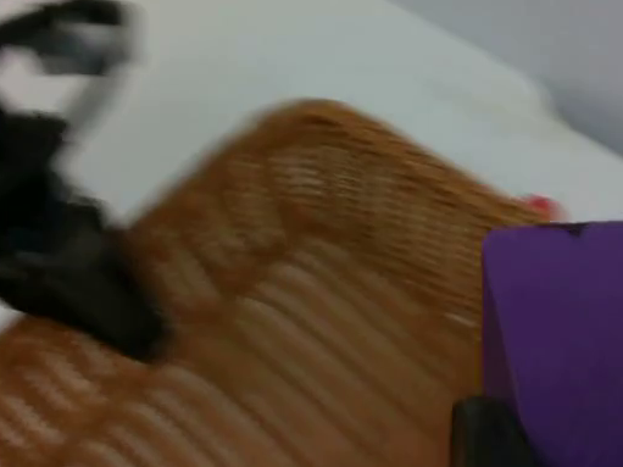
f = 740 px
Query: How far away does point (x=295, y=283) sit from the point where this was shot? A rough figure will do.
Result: 533 millimeters
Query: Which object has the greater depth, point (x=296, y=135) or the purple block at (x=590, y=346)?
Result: Point (x=296, y=135)
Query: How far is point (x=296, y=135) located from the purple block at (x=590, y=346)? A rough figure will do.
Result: 383 millimeters
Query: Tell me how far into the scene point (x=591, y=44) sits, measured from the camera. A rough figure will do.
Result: 598 millimeters
